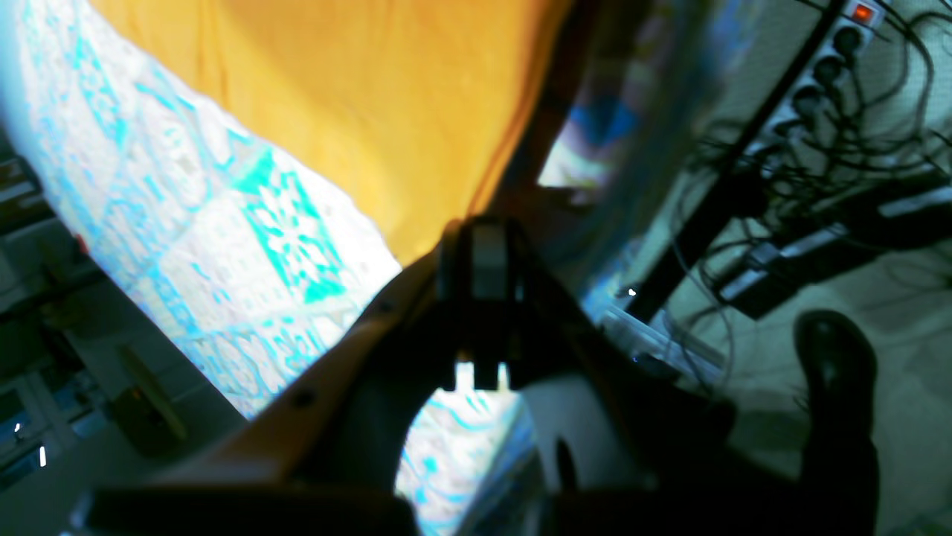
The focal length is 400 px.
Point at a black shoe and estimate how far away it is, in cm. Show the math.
Pixel: (834, 351)
Edge pixels: (826, 310), (853, 432)
Size in pixels = √((853 − 826)² + (432 − 310)²) = 125 px
Actual size ≈ 23.6 cm
Depth = focal length × actual size ÷ size in pixels = 400 × 23.6 ÷ 125 = 75.5 cm
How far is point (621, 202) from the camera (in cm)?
12.3
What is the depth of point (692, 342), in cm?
88.5
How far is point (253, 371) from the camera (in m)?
0.412
